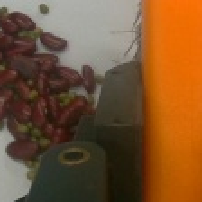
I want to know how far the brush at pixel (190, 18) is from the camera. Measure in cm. Around 8.1 cm
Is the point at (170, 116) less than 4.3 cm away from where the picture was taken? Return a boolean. False
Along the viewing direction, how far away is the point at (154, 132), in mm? Around 85 mm
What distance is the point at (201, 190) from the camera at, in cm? Around 8.1 cm
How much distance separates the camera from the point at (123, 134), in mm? Around 75 mm
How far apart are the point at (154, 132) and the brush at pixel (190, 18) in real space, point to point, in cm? Around 2.5 cm
